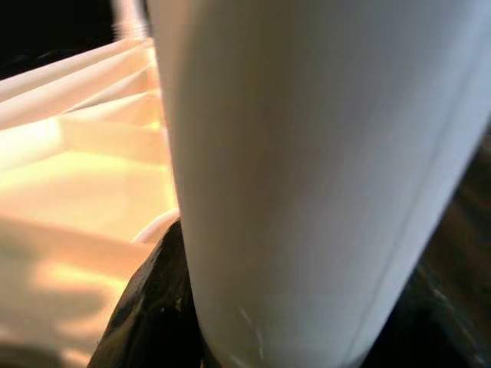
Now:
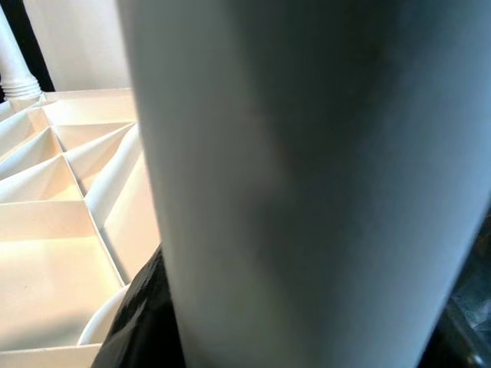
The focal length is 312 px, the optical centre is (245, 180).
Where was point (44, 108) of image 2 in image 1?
[147, 50]
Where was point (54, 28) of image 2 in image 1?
out of view
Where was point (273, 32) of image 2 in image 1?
out of view
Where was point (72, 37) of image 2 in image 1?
out of view
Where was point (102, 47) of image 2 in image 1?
out of view
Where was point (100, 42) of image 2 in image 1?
out of view
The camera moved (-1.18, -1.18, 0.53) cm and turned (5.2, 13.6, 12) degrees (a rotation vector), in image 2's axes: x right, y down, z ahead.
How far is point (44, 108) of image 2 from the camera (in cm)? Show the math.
Same point in image 1: (147, 50)
Lens distortion: small
Without the rotation = (147, 50) rotated by (-5.2, -13.6, -12) degrees = (37, 102)
Parallax in x = 37 − 44 = -7 px, too small to triangulate
Estimated depth ≈ 44.4 cm
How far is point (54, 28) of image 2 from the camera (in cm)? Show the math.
Same point in image 1: out of view, so can't triangulate
Estimated depth ≈ 43.3 cm
